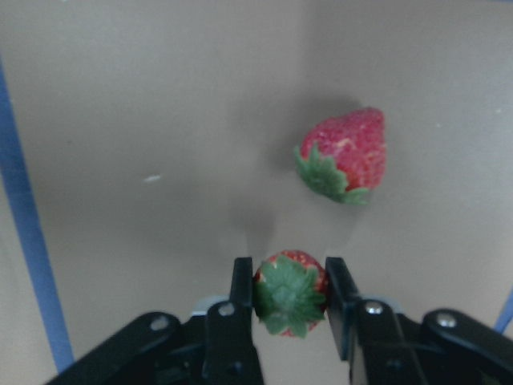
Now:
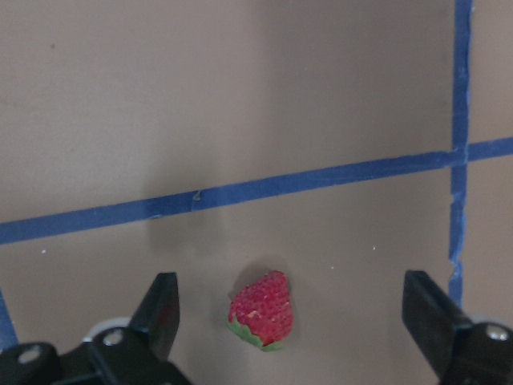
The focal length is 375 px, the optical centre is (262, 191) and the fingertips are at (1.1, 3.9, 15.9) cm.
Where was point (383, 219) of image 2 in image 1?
out of view
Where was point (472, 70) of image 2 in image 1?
out of view
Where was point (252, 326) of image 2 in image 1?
[339, 158]
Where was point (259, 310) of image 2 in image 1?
[354, 139]
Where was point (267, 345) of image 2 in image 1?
[351, 189]
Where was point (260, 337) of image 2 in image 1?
[347, 174]
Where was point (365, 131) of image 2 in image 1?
out of view
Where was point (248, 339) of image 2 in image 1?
[327, 179]
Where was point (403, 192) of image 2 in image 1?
out of view
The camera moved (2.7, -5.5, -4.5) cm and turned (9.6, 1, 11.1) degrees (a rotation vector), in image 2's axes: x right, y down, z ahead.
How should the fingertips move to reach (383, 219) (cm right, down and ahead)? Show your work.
Same point in image 1: out of view, so can't triangulate
Estimated depth ≈ 19.9 cm
Right of the camera = (x - centre x) * depth / focal length = (383 - 262) * 19.9 / 375 = 6.4 cm
Down from the camera = (y - centre y) * depth / focal length = (219 - 191) * 19.9 / 375 = 1.5 cm
Offset = (right, down, depth) - fingertips = (6.4, 1.5, 19.9) - (1.1, 3.9, 15.9) = (5.3, -2.4, 4.0) cm
If I closed now, would that point be between the fingertips? no
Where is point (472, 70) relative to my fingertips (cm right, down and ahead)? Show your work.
Same point in image 1: out of view, so can't triangulate
Estimated depth ≈ 18.8 cm
Right of the camera = (x - centre x) * depth / focal length = (472 - 262) * 18.8 / 375 = 10.5 cm
Down from the camera = (y - centre y) * depth / focal length = (70 - 191) * 18.8 / 375 = -6.1 cm
Offset = (right, down, depth) - fingertips = (10.5, -6.1, 18.8) - (1.1, 3.9, 15.9) = (9.4, -10.0, 2.9) cm
If I closed now, would that point be between the fingertips? no
